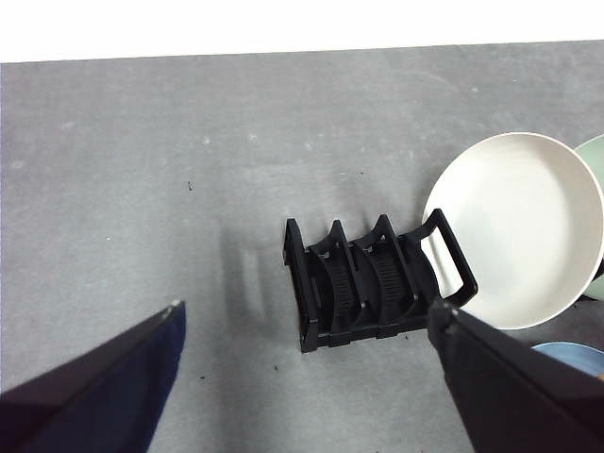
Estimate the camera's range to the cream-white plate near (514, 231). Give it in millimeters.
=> Maybe 452 mm.
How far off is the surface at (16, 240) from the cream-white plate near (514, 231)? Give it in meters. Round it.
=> 0.56 m
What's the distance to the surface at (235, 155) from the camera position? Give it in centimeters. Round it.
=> Approximately 61 cm.
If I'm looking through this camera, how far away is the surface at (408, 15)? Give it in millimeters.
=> About 774 mm.
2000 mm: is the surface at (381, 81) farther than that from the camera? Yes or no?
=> no
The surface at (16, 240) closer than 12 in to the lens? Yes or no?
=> no
